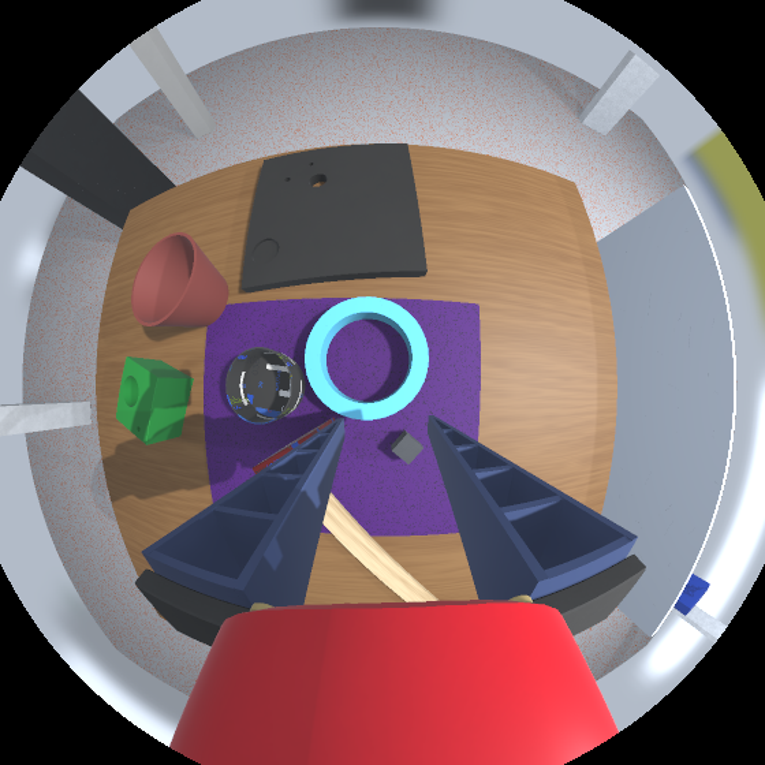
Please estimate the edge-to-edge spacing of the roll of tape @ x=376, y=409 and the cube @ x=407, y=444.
2.1 cm

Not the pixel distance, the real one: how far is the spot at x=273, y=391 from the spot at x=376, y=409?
9.7 cm

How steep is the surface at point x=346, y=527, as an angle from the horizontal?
1°

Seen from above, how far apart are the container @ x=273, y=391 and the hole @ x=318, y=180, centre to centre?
22.9 cm

